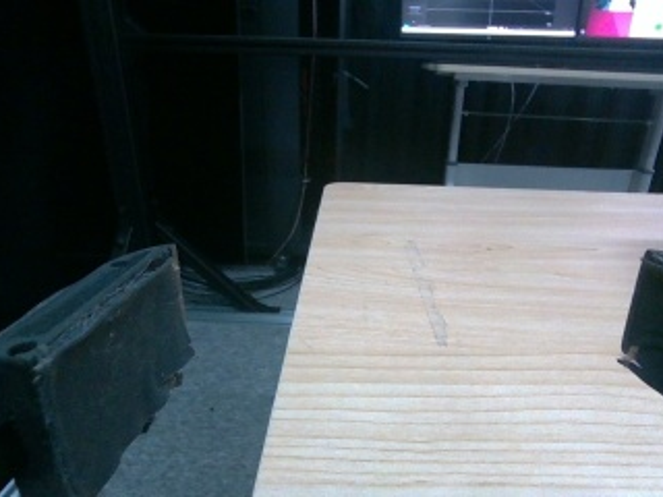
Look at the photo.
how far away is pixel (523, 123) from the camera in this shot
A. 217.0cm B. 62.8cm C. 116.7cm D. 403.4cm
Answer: C. 116.7cm
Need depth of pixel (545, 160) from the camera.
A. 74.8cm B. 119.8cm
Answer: B. 119.8cm
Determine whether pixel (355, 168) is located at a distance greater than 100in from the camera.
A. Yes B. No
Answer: B. No
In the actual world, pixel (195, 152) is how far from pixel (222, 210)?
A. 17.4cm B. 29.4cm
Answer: A. 17.4cm
